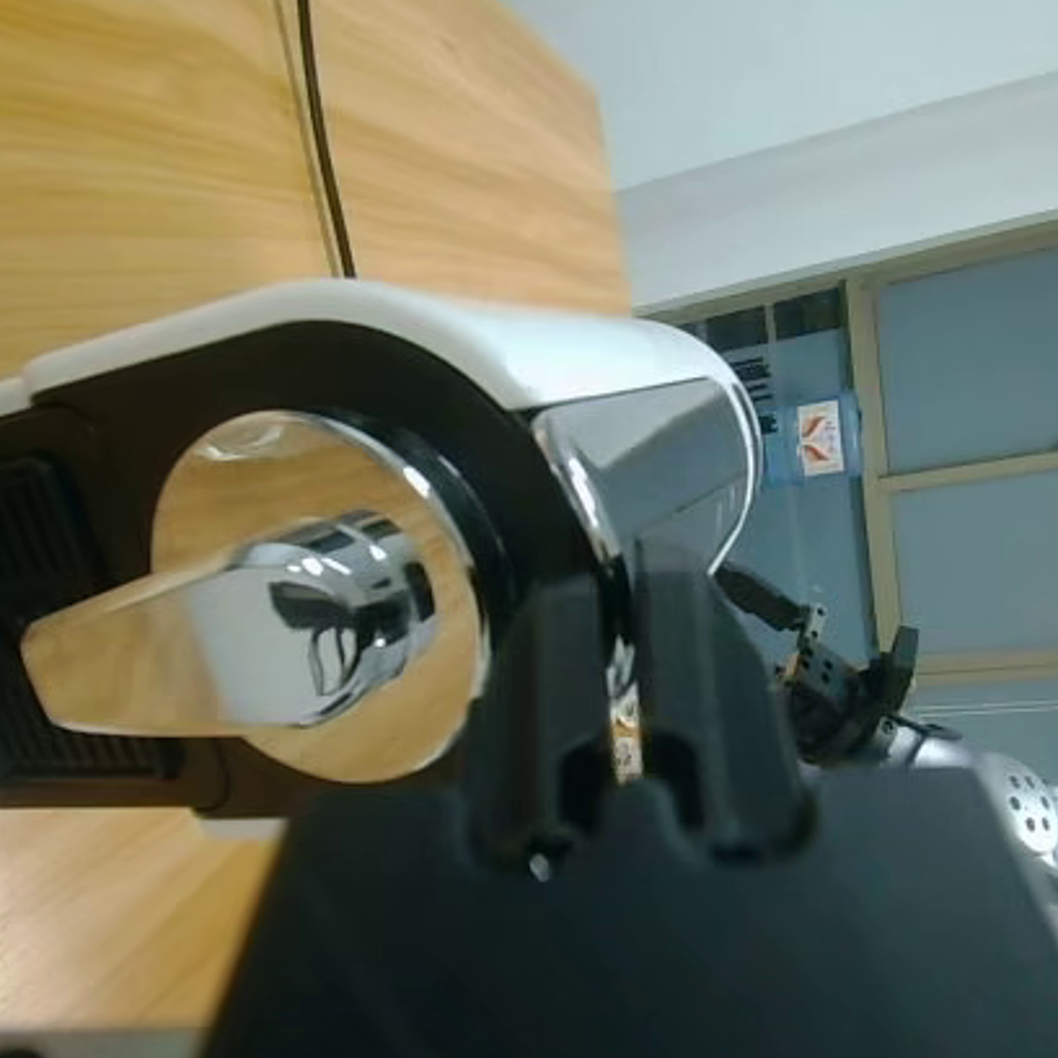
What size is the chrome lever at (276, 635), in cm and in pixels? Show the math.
Physical size ≈ 6.0 cm
Opposite edges: (49, 714), (428, 583)
Size in pixels = √((428 - 49)² + (714 - 583)²) = 401 px
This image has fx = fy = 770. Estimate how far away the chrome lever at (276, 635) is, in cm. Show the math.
Distance from the camera = focal length × physical size / size in pixels = 770 × 6.0 / 401 = 11.5 cm
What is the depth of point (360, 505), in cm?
12.4
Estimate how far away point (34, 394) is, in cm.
14.5
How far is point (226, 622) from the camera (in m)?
0.110
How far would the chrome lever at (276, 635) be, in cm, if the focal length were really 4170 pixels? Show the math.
Distance from the camera = focal length × physical size / size in pixels = 4170 × 6.0 / 401 = 62.4 cm
